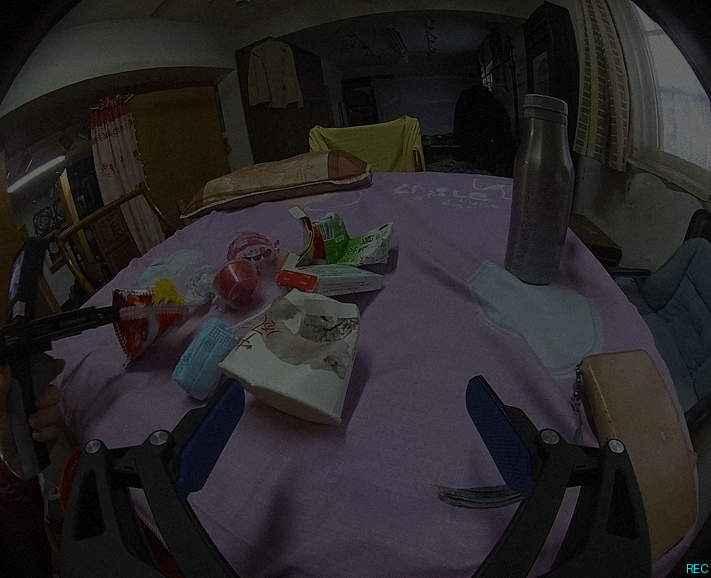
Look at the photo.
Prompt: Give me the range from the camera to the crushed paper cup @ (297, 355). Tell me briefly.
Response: Close to 16cm.

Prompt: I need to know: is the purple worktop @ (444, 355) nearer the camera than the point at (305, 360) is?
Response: No.

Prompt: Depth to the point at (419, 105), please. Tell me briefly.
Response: I'd estimate 392cm.

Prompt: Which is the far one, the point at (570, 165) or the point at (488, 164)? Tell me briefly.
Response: The point at (488, 164) is the farther one.

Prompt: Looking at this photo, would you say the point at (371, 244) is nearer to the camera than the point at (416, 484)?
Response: No.

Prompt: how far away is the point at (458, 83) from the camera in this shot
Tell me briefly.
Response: Close to 341cm.

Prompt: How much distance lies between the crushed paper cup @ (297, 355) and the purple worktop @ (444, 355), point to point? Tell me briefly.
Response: About 11cm apart.

